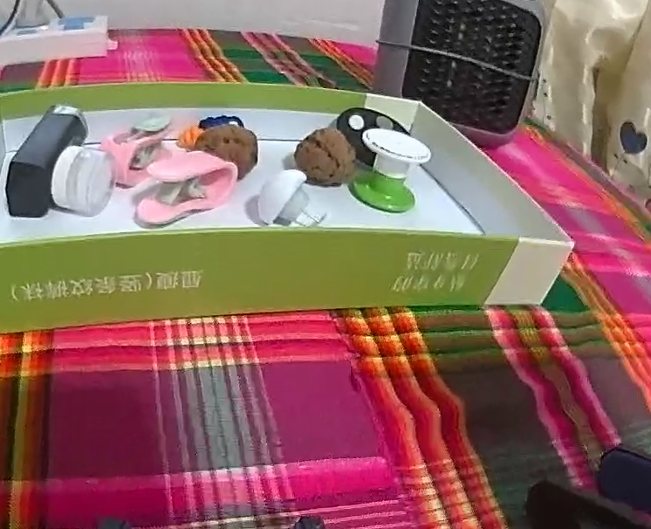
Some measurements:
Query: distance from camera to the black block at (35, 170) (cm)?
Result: 18.8cm
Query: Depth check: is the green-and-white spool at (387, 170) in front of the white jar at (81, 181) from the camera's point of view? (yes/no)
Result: no
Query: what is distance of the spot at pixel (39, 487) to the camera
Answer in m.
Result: 0.114m
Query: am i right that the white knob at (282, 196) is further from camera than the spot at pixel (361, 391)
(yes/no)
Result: yes
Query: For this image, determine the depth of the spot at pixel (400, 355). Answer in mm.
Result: 186mm
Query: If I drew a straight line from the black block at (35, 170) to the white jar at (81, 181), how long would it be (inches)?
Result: 0.8in
